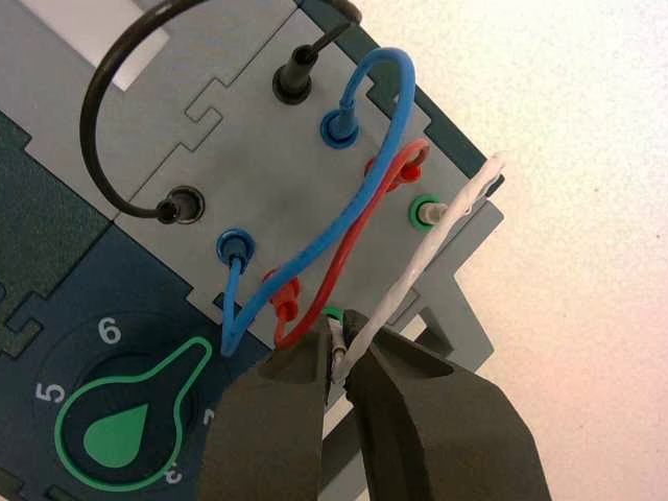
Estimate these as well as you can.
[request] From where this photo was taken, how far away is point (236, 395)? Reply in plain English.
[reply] Roughly 7.9 centimetres.
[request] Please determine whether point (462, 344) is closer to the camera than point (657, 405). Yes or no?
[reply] yes
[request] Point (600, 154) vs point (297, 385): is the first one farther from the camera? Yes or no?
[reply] yes
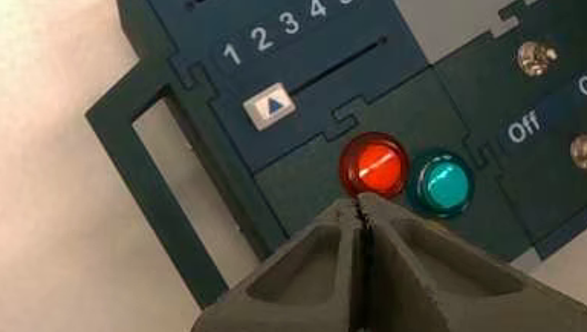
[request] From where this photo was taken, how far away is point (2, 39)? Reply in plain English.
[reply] Roughly 34.9 centimetres.
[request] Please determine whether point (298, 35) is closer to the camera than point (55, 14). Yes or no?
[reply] yes
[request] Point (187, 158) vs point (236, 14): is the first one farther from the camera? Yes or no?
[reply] yes
